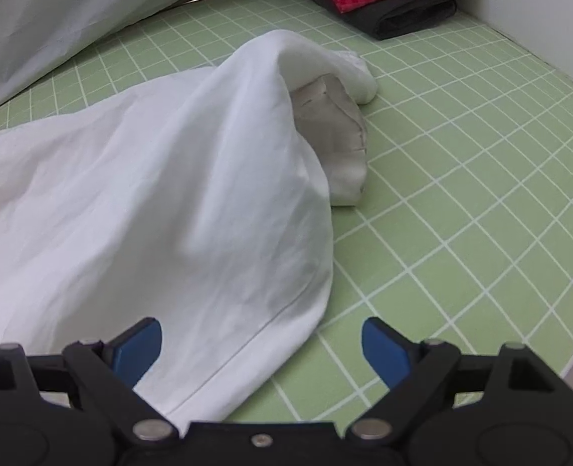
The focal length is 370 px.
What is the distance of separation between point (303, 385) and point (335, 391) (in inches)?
0.76

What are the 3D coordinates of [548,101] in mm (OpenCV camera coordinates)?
(328, -160, 355)

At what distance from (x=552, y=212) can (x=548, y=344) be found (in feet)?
0.404

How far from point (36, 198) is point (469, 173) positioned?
1.246 ft

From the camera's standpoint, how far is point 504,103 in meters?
0.347

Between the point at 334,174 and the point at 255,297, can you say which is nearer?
the point at 255,297

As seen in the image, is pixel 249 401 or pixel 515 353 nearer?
pixel 515 353

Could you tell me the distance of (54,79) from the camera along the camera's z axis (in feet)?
1.360

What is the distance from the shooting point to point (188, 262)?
219 mm

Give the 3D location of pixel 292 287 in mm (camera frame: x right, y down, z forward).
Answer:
(3, 33, 225)

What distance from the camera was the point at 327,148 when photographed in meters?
0.266

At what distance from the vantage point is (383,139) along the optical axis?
0.312 meters

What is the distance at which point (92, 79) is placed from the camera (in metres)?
0.400

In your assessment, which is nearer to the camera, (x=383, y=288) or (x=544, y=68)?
(x=383, y=288)

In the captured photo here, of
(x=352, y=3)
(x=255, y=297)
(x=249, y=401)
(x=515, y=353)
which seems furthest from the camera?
(x=352, y=3)

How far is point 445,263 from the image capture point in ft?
0.797

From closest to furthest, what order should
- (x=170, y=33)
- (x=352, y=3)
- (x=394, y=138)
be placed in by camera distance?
1. (x=394, y=138)
2. (x=352, y=3)
3. (x=170, y=33)

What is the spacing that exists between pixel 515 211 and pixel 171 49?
0.434 meters

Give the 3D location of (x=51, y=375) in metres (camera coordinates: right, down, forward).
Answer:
(-0.056, 0.035, 0.072)

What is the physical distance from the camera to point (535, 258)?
0.241 m

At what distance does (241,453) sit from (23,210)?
31.5 centimetres

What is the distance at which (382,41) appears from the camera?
41.7cm
